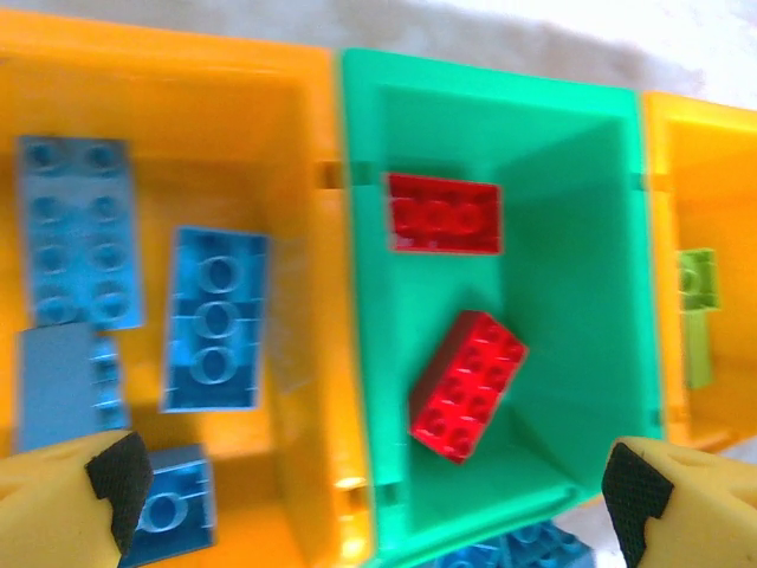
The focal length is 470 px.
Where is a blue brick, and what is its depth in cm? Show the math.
Pixel: (75, 180)
Edge pixels: (71, 137), (86, 320)
Span in pixels = sqrt((86 - 71)**2 + (320 - 137)**2) = 184 px
Real span ~ 5.8 cm
Depth = focal length * real span / span in pixels = 470 * 5.8 / 184 = 14.8 cm
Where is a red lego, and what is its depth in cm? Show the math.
Pixel: (455, 397)
Edge pixels: (428, 445), (497, 324)
Span in pixels = sqrt((497 - 428)**2 + (445 - 324)**2) = 139 px
Real span ~ 6.2 cm
Depth = focal length * real span / span in pixels = 470 * 6.2 / 139 = 21.0 cm
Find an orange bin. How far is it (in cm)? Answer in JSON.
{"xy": [703, 142], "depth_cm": 21.2}
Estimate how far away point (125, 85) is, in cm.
11.9
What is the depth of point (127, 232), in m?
0.155
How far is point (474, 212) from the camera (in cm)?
20.4
